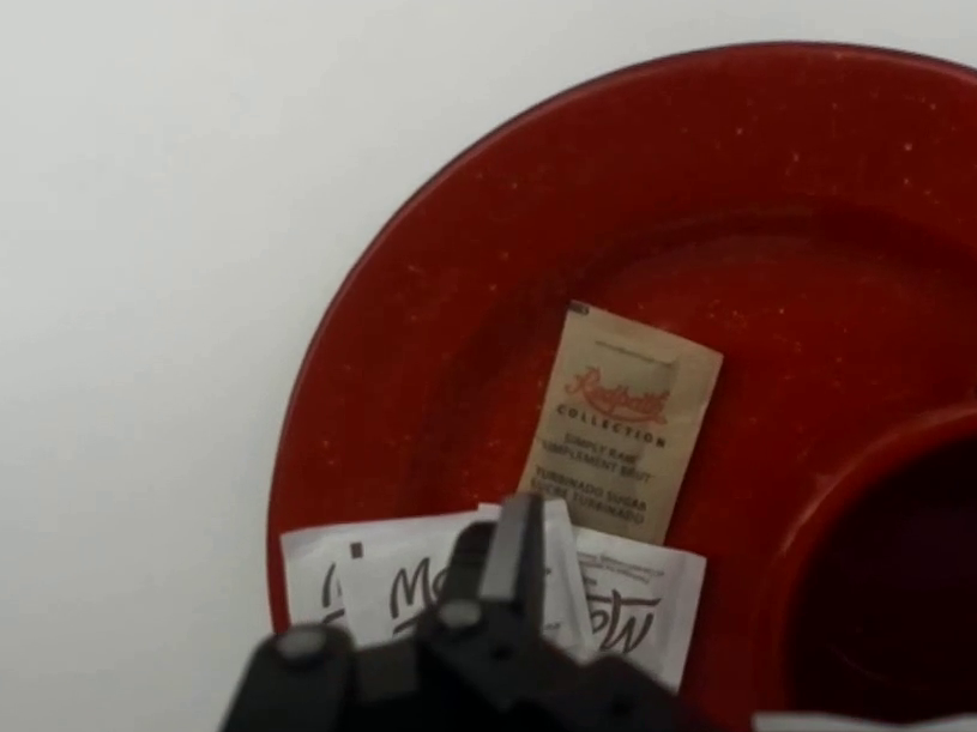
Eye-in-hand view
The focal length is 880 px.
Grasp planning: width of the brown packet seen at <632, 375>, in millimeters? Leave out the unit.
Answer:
42
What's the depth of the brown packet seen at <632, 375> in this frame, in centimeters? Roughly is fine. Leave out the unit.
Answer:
23
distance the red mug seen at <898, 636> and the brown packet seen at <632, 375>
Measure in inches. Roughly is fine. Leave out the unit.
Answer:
4
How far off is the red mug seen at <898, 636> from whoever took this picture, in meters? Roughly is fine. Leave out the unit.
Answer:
0.23
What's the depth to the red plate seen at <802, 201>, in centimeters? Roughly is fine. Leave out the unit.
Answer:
21
